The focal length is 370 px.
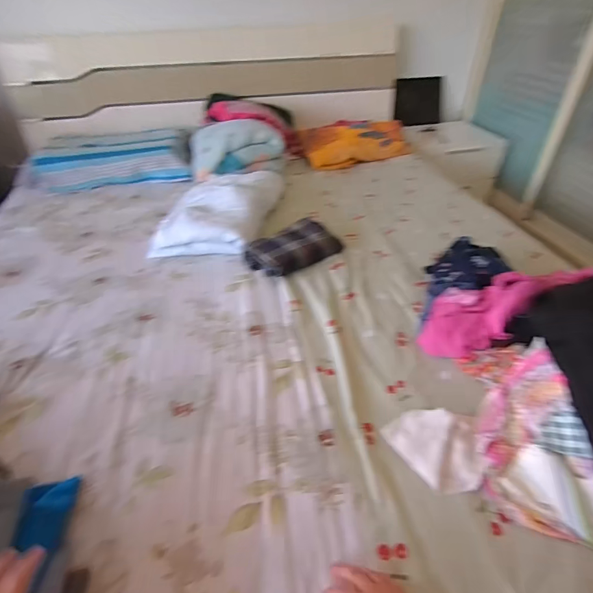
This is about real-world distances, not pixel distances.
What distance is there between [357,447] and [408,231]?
2.687 feet

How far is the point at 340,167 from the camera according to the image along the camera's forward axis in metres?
1.695

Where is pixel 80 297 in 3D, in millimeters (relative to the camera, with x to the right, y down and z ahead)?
(-594, 3, 1021)

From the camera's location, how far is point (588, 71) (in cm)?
162.4

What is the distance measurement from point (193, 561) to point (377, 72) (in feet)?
7.400

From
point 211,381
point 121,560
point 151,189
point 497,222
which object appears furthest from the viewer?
point 151,189

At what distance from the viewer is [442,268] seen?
98.3 cm

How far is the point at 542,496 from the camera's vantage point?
1.835ft

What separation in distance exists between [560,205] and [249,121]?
1.607 m

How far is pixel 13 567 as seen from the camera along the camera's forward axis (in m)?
0.368

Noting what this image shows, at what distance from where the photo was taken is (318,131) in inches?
66.02

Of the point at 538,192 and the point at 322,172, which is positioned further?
the point at 538,192

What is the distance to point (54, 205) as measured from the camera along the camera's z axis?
4.318ft

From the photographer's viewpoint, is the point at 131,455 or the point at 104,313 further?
the point at 104,313

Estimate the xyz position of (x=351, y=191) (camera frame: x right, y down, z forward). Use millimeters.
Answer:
(219, -422, 1487)

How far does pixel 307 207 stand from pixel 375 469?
980 millimetres

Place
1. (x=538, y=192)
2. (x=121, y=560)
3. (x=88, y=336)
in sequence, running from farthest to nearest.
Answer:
1. (x=538, y=192)
2. (x=88, y=336)
3. (x=121, y=560)

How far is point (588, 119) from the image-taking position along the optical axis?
66.01 inches

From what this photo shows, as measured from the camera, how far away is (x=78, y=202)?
1.374m

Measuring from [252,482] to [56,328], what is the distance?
0.627m

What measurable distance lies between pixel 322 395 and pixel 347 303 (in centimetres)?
27.9

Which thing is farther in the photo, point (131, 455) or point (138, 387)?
point (138, 387)

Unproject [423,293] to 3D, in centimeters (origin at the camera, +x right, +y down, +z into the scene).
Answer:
(33.5, -0.8, 97.7)
